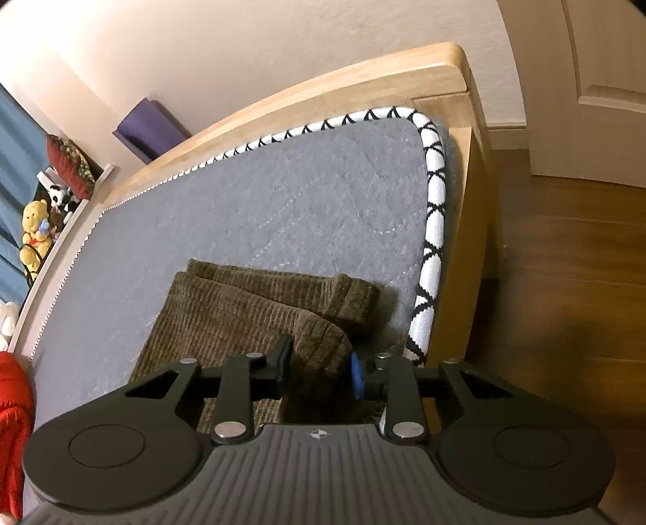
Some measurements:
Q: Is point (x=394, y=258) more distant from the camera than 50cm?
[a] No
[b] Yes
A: a
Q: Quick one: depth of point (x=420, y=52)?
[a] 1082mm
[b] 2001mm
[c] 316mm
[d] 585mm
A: c
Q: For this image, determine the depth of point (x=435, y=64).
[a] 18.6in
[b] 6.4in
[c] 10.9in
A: c
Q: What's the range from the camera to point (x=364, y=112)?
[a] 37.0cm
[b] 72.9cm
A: a
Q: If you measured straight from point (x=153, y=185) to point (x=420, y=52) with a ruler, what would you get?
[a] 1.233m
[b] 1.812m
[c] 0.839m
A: c
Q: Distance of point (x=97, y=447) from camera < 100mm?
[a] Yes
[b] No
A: a
